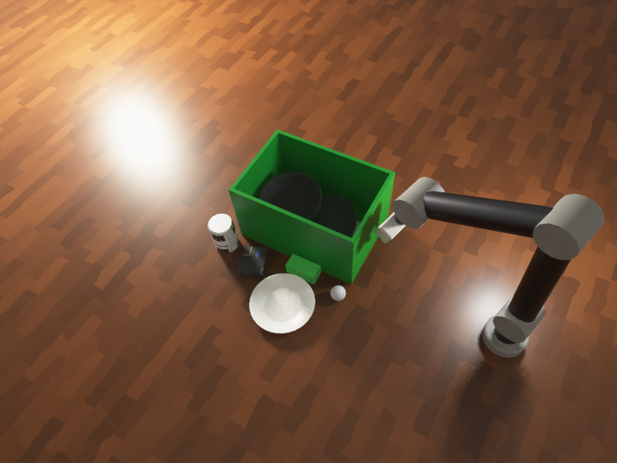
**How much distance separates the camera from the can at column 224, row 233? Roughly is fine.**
1.4 m.

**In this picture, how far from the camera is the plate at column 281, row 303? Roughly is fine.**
1.4 m.

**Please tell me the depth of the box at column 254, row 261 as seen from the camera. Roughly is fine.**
1.4 m.

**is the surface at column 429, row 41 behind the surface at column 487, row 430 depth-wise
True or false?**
True.

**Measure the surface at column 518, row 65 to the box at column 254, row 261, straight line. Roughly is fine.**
1.3 m.

